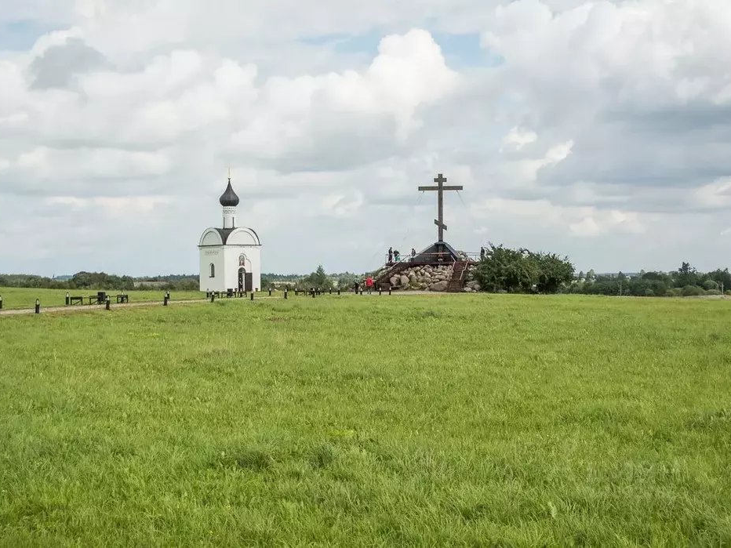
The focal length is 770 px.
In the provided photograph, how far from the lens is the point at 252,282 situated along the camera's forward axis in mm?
65370

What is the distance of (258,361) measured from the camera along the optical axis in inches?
599

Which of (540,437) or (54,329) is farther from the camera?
(54,329)

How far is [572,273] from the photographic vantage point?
52507 mm

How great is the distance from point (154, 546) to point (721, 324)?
69.1 feet

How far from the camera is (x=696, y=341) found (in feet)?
61.2

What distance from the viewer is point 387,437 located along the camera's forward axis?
8953mm

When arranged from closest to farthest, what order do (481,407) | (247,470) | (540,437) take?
(247,470)
(540,437)
(481,407)

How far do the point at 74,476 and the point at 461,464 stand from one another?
380 centimetres

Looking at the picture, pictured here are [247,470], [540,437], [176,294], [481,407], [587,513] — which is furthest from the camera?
[176,294]

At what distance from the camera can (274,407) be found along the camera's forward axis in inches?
430

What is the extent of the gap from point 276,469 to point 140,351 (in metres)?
9.92

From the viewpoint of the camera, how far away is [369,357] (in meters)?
15.8

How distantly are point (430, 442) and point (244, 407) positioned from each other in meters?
3.29

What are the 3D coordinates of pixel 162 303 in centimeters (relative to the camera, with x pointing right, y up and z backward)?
(-929, -133, -3531)

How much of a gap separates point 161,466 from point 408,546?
10.2 ft

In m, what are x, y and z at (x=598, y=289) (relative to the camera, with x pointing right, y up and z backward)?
(16.85, -1.14, -55.66)

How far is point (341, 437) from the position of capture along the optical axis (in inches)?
348

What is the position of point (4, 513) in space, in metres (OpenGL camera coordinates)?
(-3.02, -2.01, -6.44)

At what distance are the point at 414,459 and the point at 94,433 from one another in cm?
392

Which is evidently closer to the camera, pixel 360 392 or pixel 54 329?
pixel 360 392

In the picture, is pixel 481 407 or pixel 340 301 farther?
pixel 340 301

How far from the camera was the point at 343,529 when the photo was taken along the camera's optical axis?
20.1 ft
